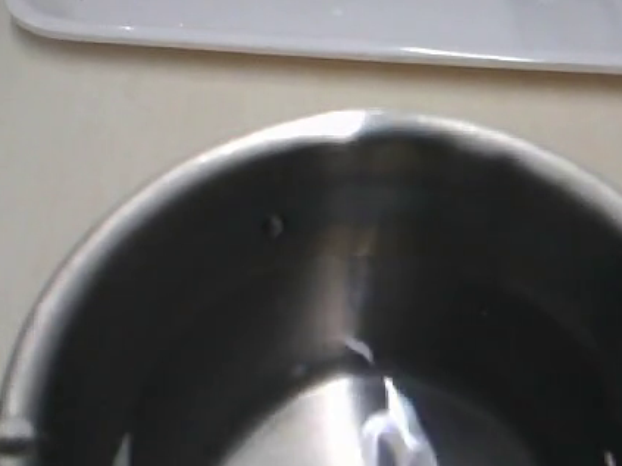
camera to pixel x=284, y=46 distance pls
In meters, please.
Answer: 0.223 m
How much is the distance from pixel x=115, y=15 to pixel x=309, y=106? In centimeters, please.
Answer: 8.2 cm
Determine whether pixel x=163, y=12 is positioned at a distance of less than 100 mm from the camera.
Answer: no
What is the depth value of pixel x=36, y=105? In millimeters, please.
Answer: 221 mm
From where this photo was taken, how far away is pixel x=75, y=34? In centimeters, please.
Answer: 23.0 cm
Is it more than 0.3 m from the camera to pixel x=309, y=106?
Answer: no
